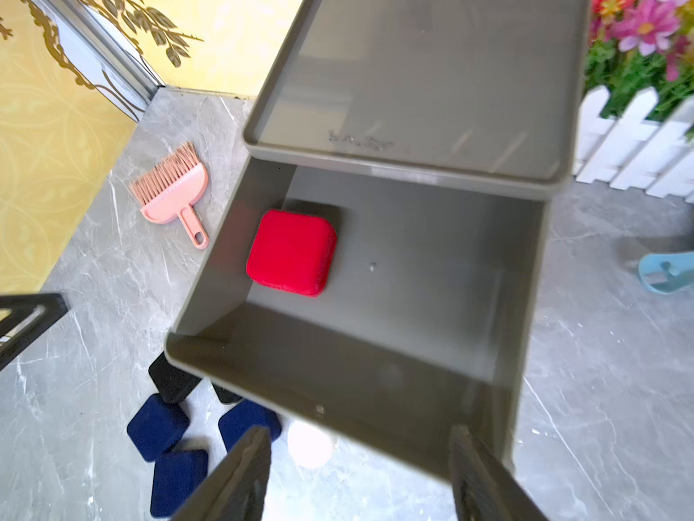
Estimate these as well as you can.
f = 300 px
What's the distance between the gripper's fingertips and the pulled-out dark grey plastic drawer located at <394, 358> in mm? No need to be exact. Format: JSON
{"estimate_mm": 114}
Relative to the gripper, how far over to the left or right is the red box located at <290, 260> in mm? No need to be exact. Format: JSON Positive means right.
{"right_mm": -48}
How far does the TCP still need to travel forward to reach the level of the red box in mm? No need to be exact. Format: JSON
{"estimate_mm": 134}
